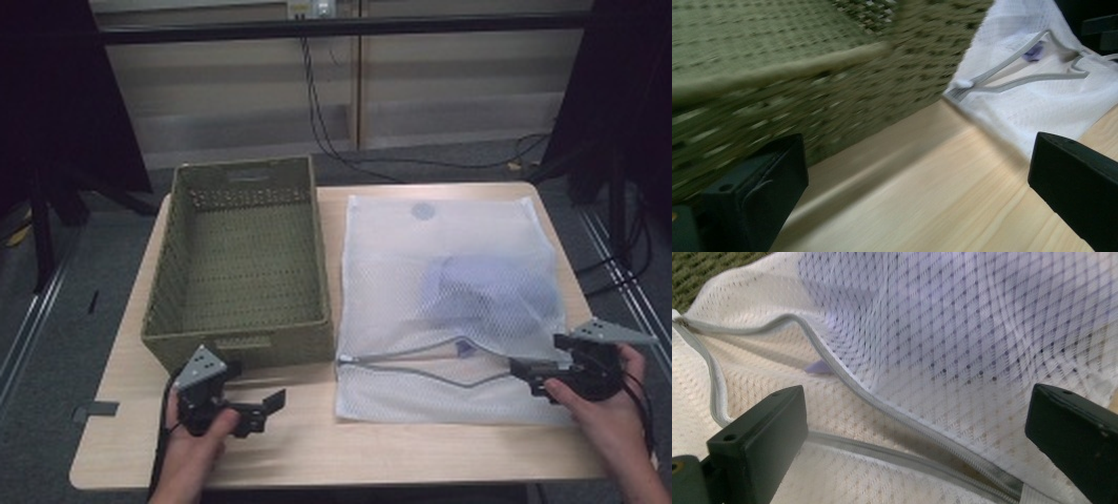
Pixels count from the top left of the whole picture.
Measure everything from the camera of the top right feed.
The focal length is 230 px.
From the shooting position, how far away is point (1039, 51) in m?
0.341

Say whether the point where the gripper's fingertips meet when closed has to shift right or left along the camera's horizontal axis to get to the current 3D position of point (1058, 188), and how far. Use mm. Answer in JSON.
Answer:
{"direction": "right", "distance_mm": 45}

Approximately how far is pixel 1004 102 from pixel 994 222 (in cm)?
13.1

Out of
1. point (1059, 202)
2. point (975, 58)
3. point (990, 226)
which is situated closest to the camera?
point (1059, 202)

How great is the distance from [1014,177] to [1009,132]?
0.142ft

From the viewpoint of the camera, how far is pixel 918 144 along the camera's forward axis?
17.2 centimetres

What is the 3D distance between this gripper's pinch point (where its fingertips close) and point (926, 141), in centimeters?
6.5

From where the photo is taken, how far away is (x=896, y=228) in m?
0.128

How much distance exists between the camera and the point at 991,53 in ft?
0.989

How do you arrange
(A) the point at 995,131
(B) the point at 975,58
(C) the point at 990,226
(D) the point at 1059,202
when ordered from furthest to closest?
1. (B) the point at 975,58
2. (A) the point at 995,131
3. (C) the point at 990,226
4. (D) the point at 1059,202

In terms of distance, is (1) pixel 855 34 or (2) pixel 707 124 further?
(1) pixel 855 34

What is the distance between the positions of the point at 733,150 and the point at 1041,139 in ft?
0.393

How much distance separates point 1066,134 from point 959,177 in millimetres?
147

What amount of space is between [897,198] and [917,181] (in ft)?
0.063

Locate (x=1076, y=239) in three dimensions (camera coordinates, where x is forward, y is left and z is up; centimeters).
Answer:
(15.6, -12.4, -7.8)

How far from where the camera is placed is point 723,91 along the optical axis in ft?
0.238

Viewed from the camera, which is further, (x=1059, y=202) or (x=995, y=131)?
(x=995, y=131)

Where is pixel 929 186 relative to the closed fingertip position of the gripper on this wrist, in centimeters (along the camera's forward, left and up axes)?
(3.8, -1.3, -3.2)

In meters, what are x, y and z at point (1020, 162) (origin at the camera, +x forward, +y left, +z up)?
(0.189, -0.105, -0.031)

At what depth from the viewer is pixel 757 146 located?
3.98 inches

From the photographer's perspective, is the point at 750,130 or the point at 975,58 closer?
the point at 750,130

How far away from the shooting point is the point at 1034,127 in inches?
8.65

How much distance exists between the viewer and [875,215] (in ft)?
0.425

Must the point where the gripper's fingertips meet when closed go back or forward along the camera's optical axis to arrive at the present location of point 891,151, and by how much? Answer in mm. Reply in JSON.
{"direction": "forward", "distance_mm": 47}

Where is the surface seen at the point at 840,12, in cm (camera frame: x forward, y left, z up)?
(27.4, 6.7, 13.8)

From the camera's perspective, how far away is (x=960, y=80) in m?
0.229
